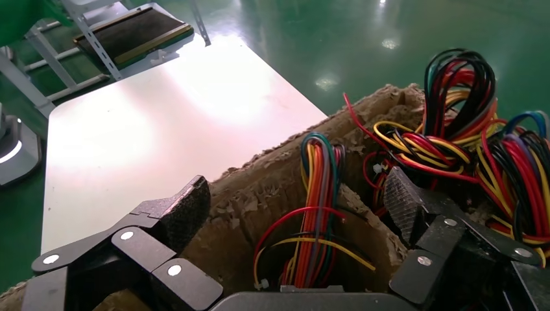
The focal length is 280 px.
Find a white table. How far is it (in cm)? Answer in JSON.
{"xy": [162, 129], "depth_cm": 66.2}
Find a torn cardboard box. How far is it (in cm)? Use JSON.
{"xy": [260, 187], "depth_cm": 17.8}
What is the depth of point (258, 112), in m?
0.66
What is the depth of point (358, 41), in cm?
211.6
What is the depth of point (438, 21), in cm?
212.0
